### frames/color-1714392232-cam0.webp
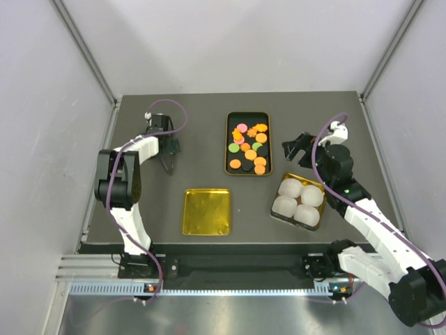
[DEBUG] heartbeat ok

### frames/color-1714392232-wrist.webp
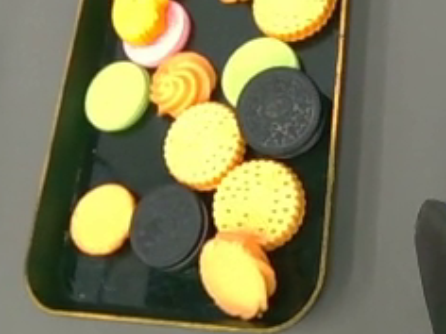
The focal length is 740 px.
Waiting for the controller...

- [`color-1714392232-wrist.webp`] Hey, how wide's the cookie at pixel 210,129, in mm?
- The cookie at pixel 210,129 measures 47 mm across.
